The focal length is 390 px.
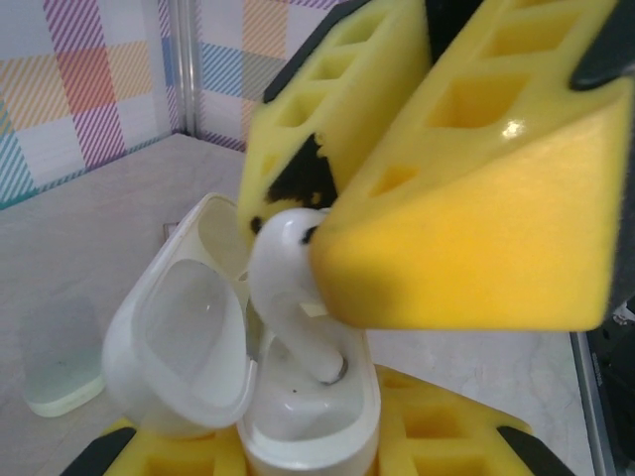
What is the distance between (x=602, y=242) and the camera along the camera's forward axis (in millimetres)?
43

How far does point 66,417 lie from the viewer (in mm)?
300

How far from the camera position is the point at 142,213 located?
0.538 meters

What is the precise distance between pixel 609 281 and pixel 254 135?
0.061 metres

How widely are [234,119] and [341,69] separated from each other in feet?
2.541

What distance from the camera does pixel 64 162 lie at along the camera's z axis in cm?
60.5

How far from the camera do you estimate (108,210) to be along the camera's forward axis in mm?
533

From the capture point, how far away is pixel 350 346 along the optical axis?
6.3cm

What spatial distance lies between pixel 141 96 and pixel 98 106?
0.096 meters

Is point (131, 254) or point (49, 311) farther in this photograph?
point (131, 254)

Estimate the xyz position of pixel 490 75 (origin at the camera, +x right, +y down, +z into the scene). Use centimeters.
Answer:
(2.2, -2.0, 4.8)

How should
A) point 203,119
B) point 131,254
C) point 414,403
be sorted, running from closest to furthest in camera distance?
point 414,403
point 131,254
point 203,119

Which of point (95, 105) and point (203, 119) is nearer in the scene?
point (95, 105)

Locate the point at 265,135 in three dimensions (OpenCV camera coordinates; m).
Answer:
(-0.009, -0.020, 0.074)

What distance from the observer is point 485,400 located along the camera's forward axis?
1.170ft

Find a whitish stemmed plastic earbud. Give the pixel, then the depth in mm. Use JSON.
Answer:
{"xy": [283, 260], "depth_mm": 50}

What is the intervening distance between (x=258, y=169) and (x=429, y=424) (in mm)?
54

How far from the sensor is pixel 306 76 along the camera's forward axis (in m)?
0.078
